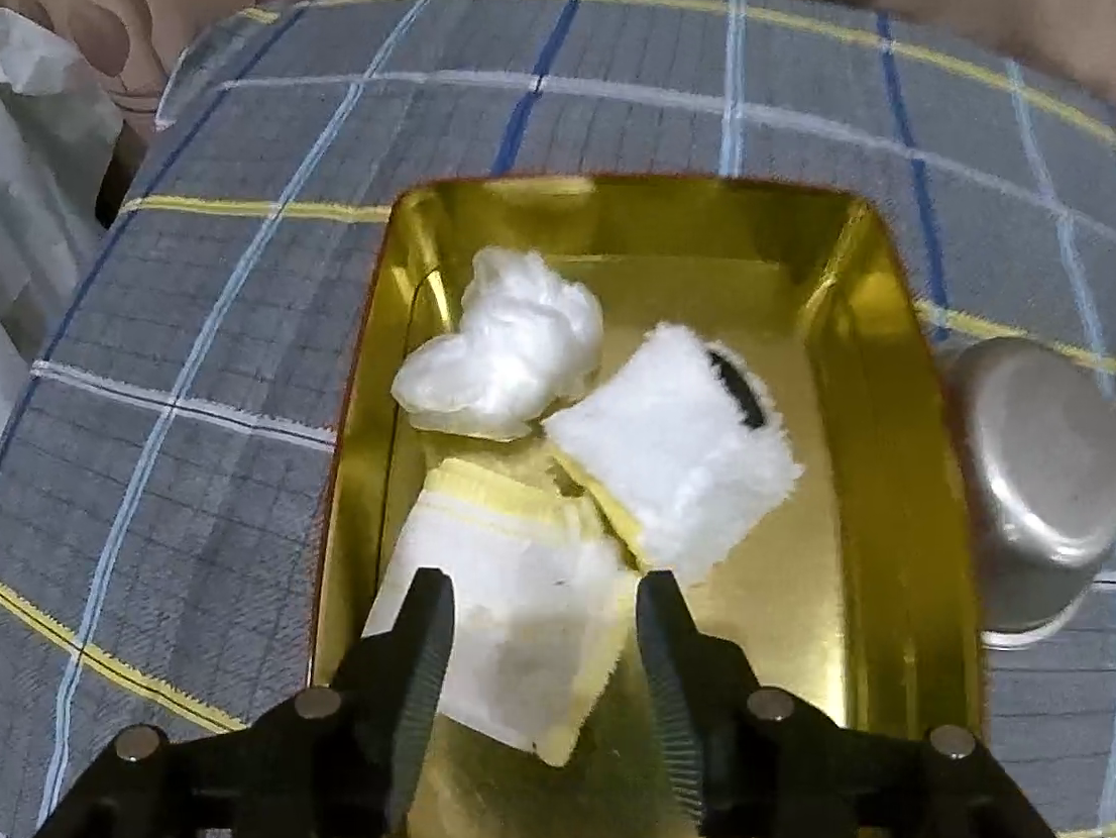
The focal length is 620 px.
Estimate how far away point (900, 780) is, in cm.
6.3
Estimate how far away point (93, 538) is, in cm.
20.3
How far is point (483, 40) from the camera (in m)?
0.32
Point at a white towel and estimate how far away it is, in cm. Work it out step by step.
Position in the image: (544, 590)
Edges: (393, 550), (620, 655)
Size in pixels = sqrt((620 - 393)^2 + (655 - 550)^2) = 250 px
Real size ≈ 7.2 cm
Distance = focal length * real size / size in pixels = 620 * 7.2 / 250 = 17.9 cm
